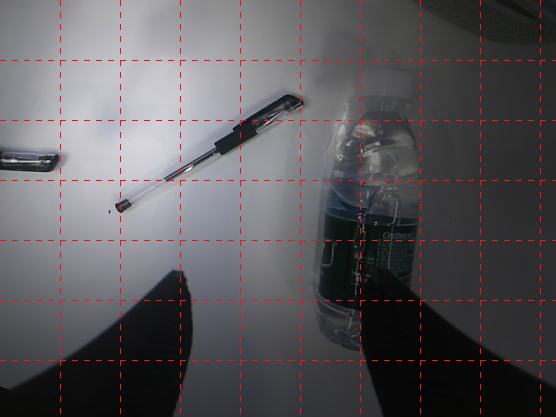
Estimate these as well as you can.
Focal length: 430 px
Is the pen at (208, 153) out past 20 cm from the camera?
yes
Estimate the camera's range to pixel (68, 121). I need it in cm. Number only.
30.0
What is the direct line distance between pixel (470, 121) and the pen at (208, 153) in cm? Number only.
18.8
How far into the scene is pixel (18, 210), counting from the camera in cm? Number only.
30.6
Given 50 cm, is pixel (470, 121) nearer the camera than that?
yes
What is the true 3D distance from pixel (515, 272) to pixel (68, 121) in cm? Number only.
34.1
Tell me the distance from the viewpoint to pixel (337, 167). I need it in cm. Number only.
27.7
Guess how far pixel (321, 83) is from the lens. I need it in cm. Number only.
30.1
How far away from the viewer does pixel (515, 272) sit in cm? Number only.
32.0
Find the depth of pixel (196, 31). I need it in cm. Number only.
29.5
